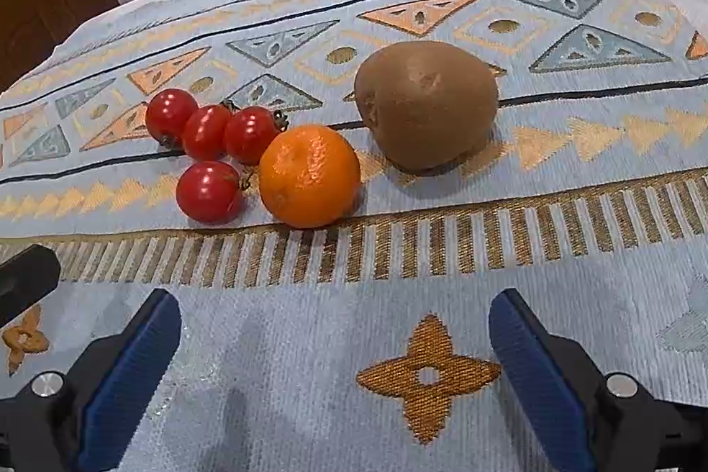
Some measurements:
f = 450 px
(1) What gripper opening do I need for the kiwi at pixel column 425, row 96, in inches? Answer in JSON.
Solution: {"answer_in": 2.2}
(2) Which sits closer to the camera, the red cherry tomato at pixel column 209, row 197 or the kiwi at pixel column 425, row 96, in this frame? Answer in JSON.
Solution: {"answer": "kiwi"}
